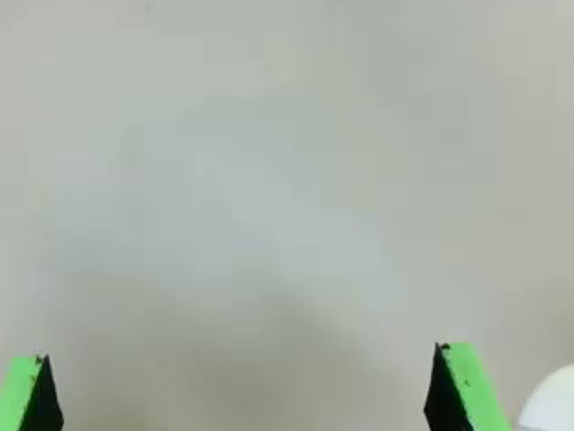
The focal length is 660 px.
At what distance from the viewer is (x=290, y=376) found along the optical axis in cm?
25.3

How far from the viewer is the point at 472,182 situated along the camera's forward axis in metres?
0.277

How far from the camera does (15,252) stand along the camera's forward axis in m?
0.232

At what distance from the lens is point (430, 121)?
0.275m

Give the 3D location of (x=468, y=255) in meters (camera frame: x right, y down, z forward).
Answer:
(0.076, 0.017, 0.275)

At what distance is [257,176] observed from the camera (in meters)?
0.255

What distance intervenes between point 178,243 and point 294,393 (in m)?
0.073

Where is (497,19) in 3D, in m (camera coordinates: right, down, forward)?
(0.098, -0.088, 0.287)

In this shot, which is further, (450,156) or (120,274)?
(450,156)

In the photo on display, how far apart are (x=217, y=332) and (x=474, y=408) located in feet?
0.478

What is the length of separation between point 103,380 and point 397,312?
117mm

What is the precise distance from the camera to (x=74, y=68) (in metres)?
0.241

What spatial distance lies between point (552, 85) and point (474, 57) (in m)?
0.044

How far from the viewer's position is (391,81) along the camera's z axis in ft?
0.891

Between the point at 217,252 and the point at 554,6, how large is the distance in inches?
7.82

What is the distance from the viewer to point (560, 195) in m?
0.288

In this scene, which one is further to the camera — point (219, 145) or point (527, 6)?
point (527, 6)

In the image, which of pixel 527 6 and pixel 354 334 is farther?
pixel 527 6

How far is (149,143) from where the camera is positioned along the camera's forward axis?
24.6 centimetres

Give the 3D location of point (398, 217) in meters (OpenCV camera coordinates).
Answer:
(0.045, 0.001, 0.268)

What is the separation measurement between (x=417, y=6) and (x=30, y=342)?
20.9 cm
